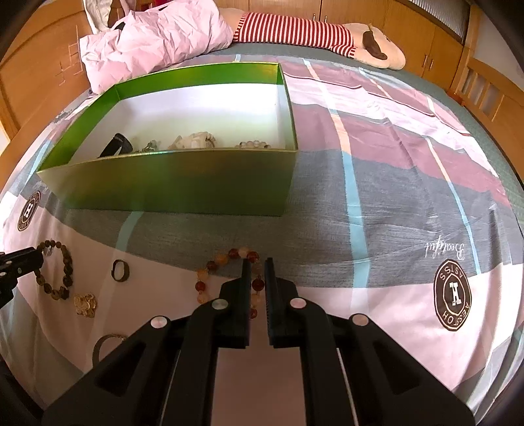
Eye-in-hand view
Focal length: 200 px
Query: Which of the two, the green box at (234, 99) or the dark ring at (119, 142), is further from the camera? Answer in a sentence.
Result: It's the green box.
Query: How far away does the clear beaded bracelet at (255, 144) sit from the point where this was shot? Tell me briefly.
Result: Roughly 22.4 centimetres.
